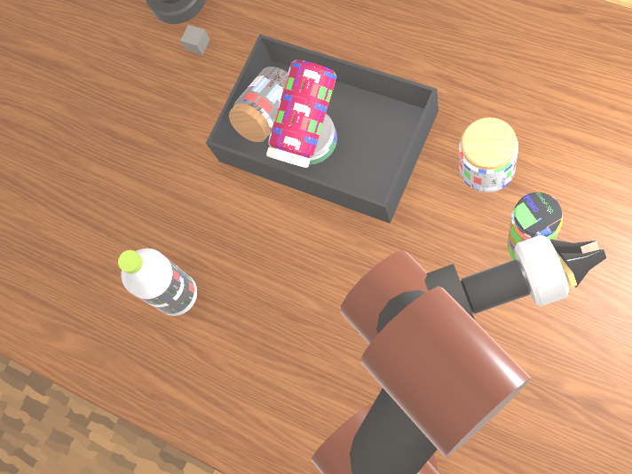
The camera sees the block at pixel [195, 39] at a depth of 1.38 metres.
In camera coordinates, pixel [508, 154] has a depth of 1.15 metres.
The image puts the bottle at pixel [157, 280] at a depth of 1.14 metres.
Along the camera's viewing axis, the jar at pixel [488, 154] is 1.16 metres out.
